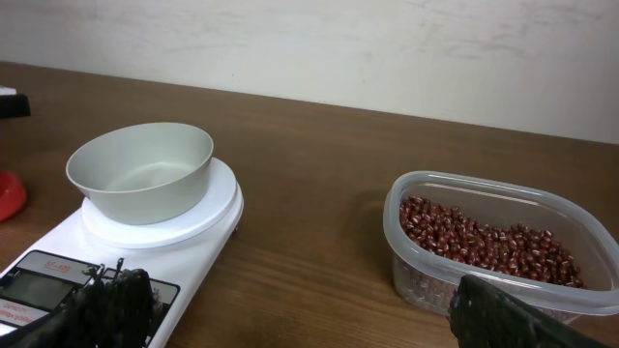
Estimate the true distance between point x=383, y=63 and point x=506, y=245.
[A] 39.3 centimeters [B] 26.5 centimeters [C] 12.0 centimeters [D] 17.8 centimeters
A
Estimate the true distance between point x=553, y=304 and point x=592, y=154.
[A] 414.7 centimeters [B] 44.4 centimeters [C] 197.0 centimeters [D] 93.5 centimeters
B
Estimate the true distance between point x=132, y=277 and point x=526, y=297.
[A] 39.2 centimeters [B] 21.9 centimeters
B
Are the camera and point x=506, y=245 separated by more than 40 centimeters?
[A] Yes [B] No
B
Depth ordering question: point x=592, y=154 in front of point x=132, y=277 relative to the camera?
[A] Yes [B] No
B
